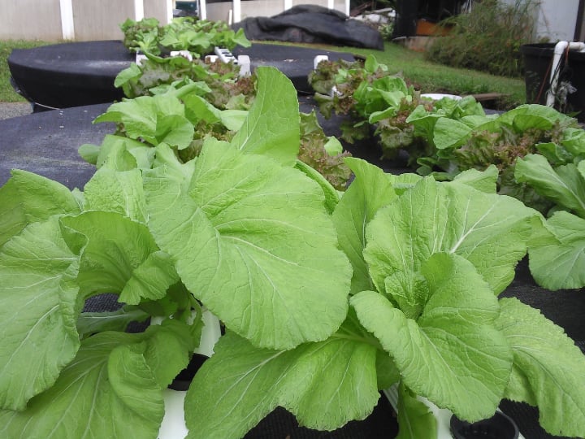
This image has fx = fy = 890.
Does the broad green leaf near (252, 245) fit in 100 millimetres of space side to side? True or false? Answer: false
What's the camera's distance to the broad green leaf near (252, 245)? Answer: About 994 millimetres.
